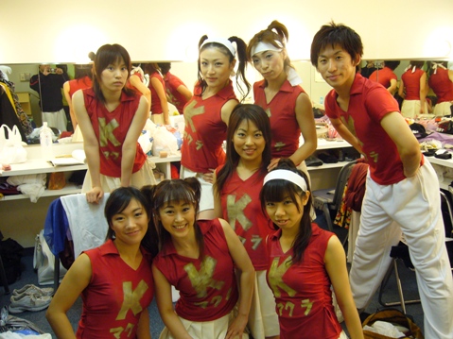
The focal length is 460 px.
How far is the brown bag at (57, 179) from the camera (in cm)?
326.0
